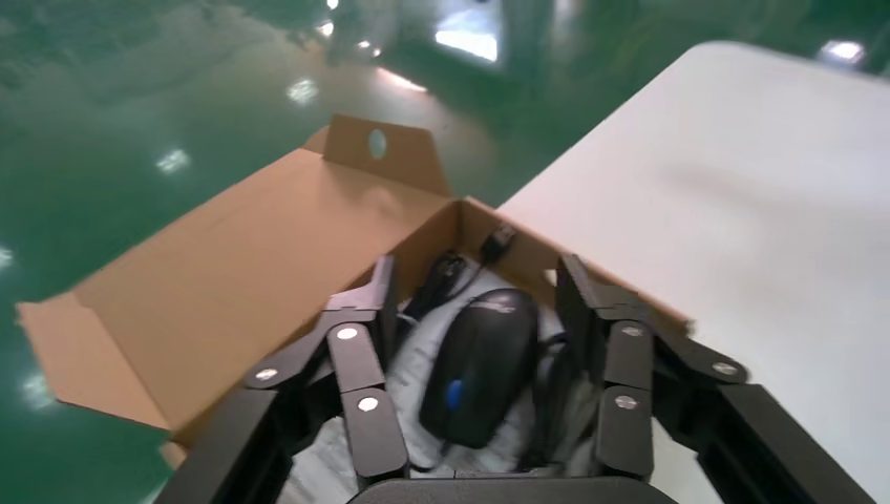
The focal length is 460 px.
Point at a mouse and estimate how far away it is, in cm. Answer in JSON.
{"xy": [477, 362], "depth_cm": 26.5}
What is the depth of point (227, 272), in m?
0.324
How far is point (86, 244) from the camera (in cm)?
44.9
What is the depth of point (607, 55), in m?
0.583
